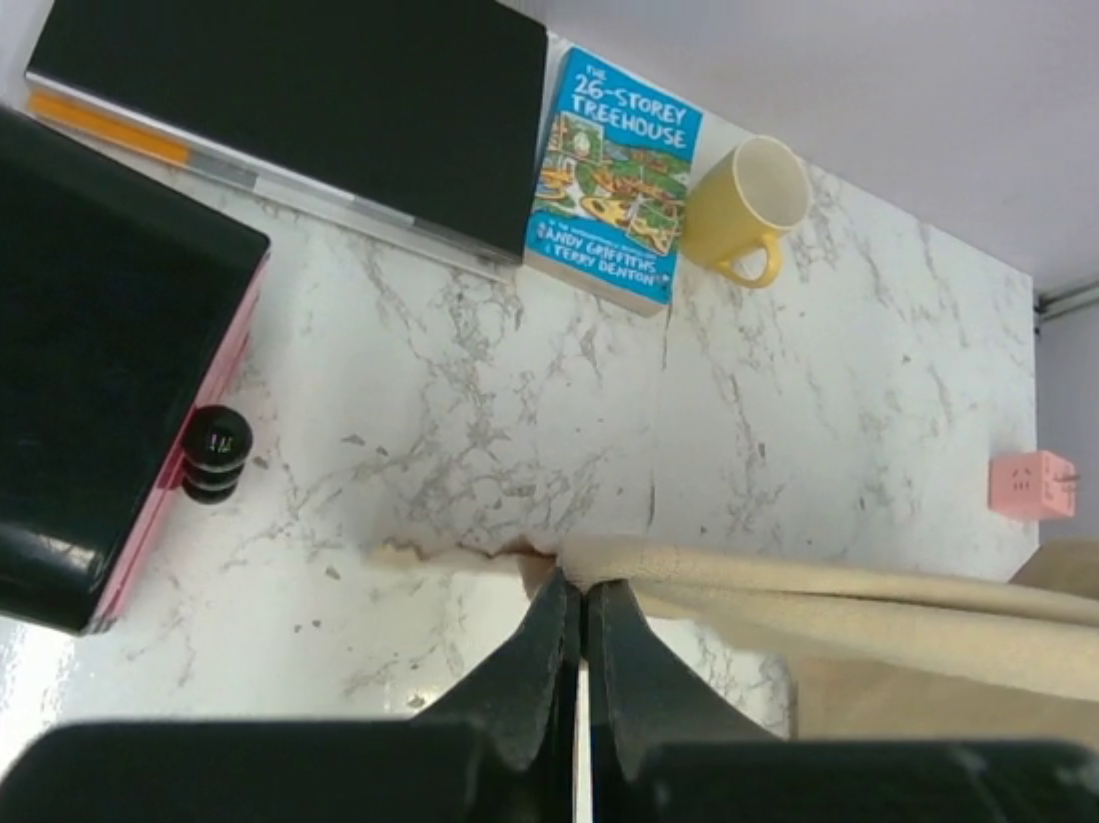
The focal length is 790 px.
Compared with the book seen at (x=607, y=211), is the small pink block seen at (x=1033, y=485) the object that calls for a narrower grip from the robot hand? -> Yes
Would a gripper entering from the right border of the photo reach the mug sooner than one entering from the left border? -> Yes
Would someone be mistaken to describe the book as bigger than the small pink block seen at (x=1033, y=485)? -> No
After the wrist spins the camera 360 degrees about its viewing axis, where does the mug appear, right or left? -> Right
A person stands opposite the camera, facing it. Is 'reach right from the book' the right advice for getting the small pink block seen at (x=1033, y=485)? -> No
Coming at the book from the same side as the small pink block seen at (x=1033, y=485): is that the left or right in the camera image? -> Right
